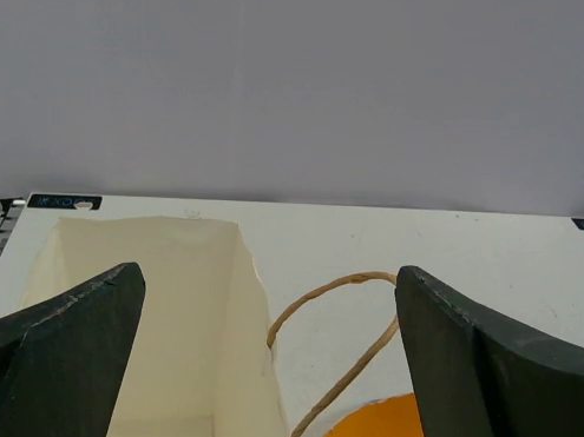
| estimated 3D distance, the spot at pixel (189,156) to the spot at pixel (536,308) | 58.9cm |
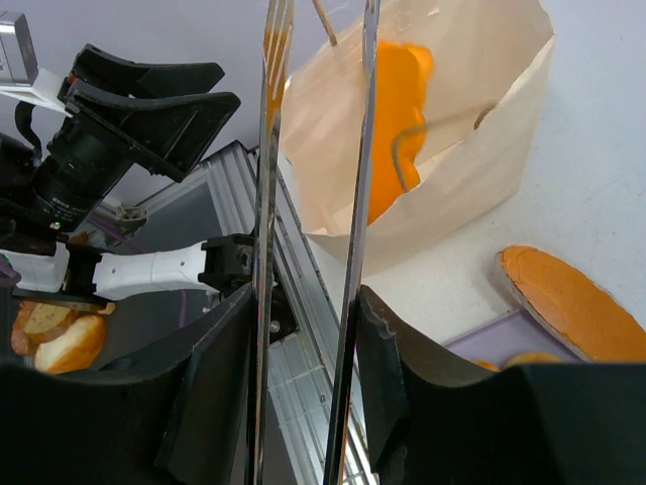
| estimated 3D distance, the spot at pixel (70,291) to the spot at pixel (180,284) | 17.2cm |
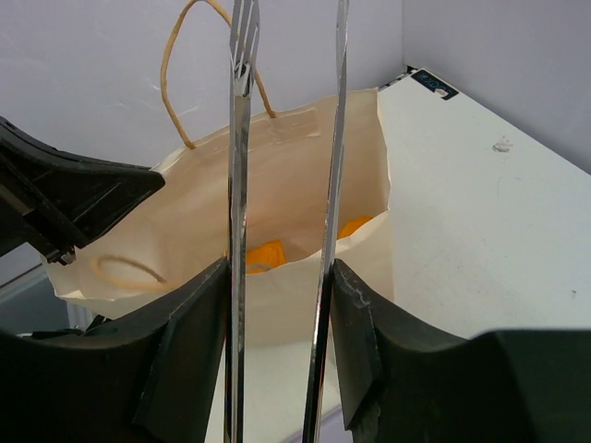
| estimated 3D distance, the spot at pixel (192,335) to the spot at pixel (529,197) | 60.2cm |
